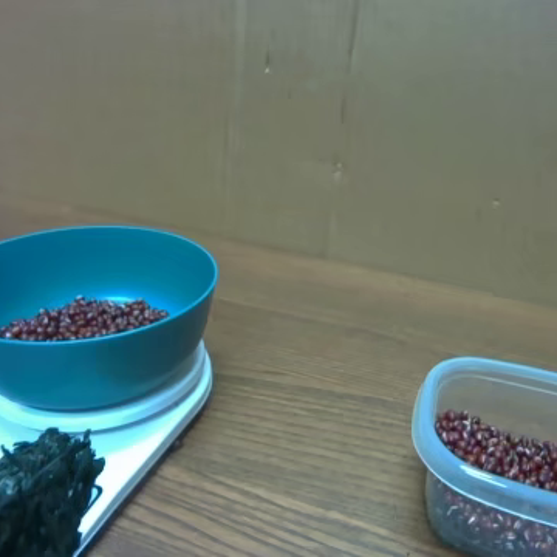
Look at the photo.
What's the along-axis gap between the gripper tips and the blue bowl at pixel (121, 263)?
Roughly 300 mm ahead of the tips.

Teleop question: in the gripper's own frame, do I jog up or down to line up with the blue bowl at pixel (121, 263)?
The gripper should go down.

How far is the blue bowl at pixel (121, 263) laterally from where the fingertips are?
178 mm to the left.

